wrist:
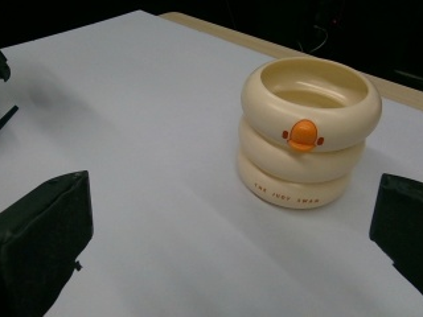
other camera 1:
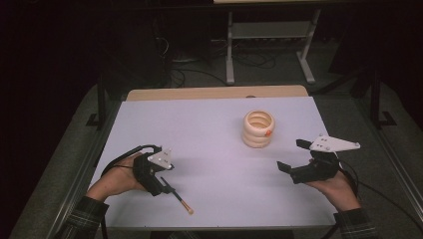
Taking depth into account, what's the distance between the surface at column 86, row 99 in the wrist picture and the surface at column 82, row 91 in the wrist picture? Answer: Roughly 2.4 cm.
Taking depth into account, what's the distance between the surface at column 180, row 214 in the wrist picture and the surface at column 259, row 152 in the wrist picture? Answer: Roughly 8.6 cm.
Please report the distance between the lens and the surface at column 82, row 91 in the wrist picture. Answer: Roughly 39.7 cm.
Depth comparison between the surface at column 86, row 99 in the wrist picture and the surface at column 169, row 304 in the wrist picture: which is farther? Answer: The surface at column 86, row 99 in the wrist picture.
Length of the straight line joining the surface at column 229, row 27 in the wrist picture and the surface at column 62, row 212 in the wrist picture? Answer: Roughly 158.0 cm.
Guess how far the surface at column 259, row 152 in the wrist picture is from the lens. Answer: Roughly 22.4 cm.
